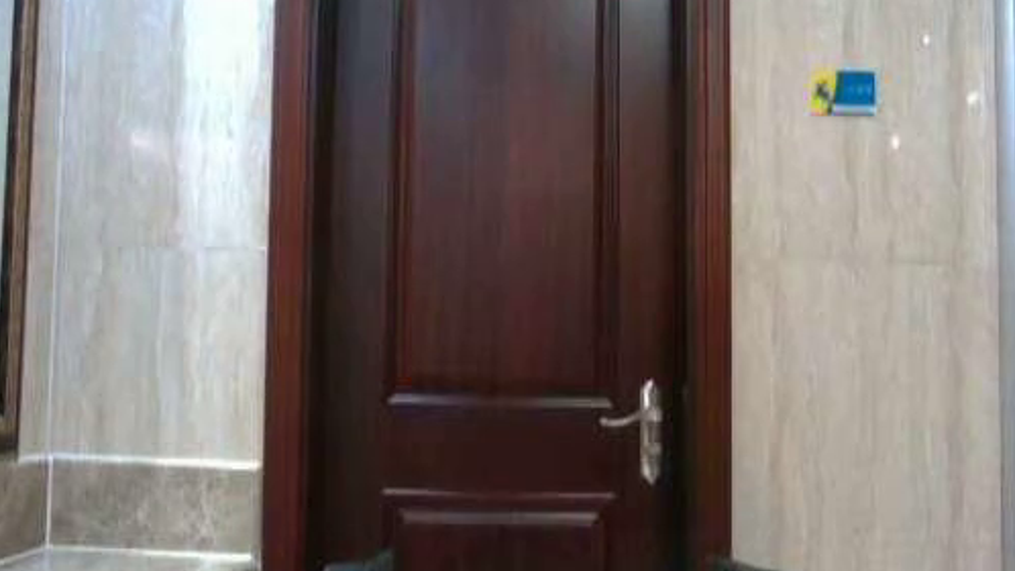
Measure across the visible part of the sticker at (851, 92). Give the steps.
Physical span ≈ 12.2 cm
Edges: (812, 92), (877, 92)
Apparent span = 877 − 812 = 65 px
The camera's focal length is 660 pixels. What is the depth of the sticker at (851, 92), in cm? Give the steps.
Distance from the camera = focal length × physical span / apparent span = 660 × 12.2 / 65 = 123.9 cm
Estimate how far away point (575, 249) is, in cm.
127.5
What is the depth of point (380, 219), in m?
1.263
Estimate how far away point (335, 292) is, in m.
1.250
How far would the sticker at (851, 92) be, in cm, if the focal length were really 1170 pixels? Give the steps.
Distance from the camera = focal length × physical span / apparent span = 1170 × 12.2 / 65 = 219.6 cm
